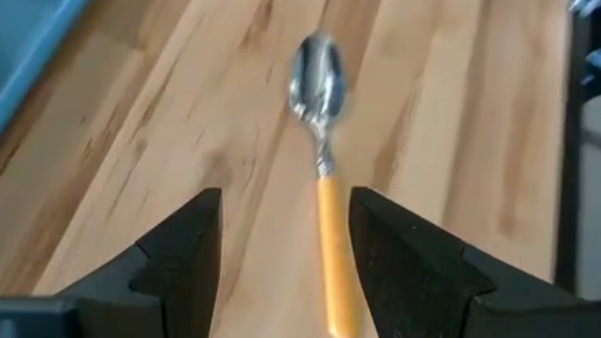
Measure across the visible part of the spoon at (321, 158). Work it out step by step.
Real size ≈ 19.1 cm
Endpoints: (313, 34), (333, 336)
Size in pixels = √((333 - 313)² + (336 - 34)²) = 303 px
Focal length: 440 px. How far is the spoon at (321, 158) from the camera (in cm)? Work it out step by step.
Depth = focal length × real size / size in pixels = 440 × 19.1 / 303 = 27.7 cm
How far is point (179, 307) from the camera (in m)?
0.063
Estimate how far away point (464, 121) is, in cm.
34.2
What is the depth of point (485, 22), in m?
0.386
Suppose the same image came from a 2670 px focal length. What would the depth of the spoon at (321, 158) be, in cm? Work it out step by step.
Depth = focal length × real size / size in pixels = 2670 × 19.1 / 303 = 168.3 cm
